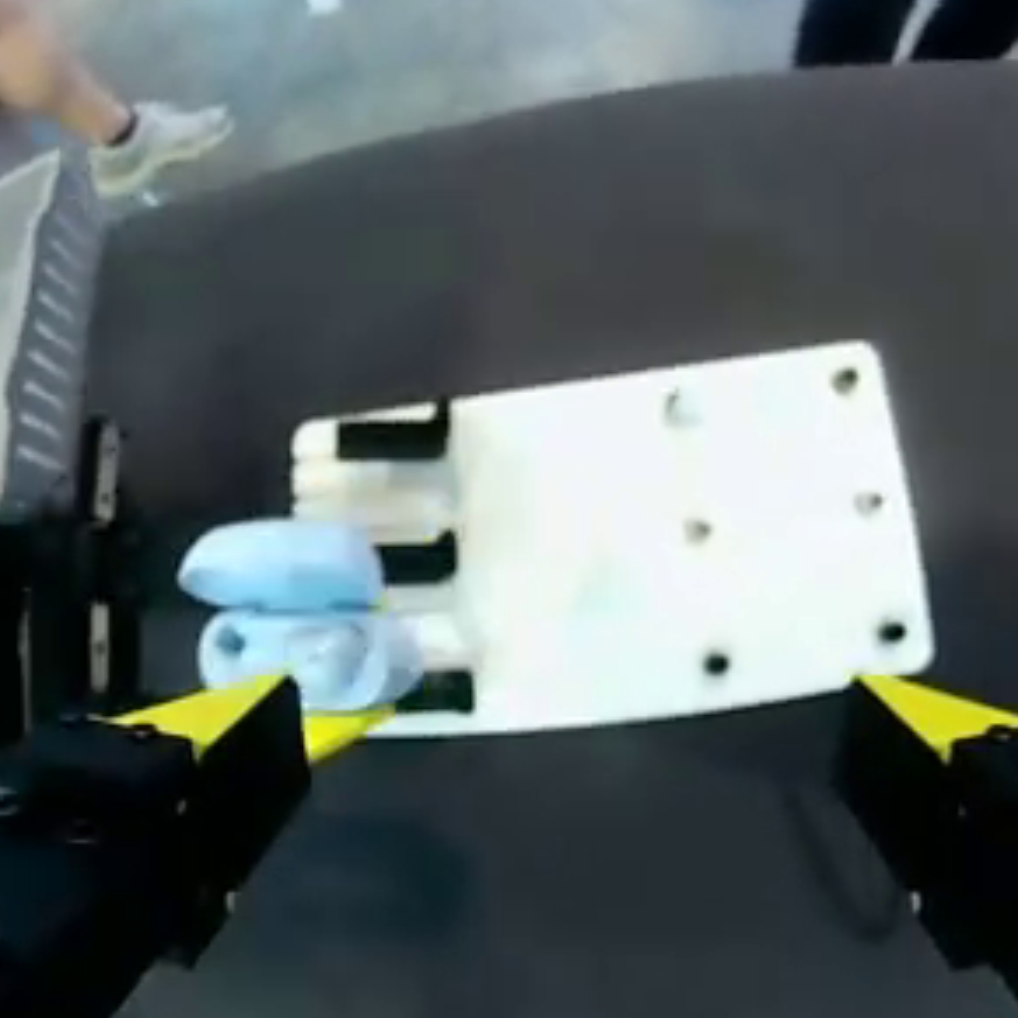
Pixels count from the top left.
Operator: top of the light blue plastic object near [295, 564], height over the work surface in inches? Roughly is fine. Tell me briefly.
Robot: It reaches 8 in.
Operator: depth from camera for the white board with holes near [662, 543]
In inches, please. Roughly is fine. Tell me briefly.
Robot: About 13 in from the camera.
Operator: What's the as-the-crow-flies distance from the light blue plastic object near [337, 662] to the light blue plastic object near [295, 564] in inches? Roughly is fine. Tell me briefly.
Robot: Around 1 in.
